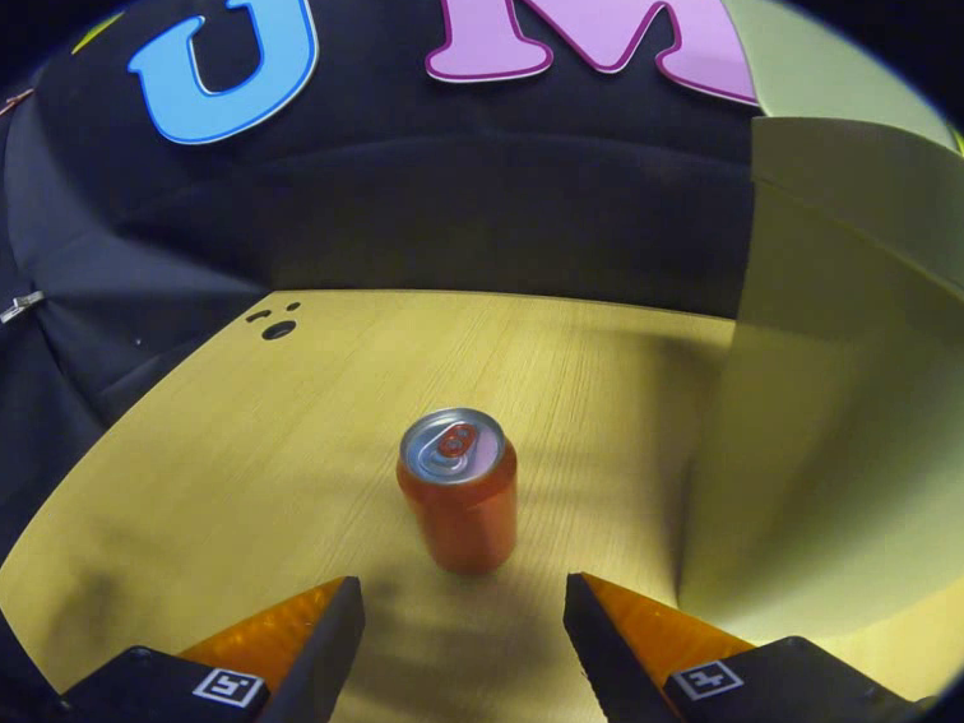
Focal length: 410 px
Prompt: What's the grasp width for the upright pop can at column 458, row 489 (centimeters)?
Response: 5.5 cm

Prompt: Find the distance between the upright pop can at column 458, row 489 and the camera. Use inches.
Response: 7.2 in

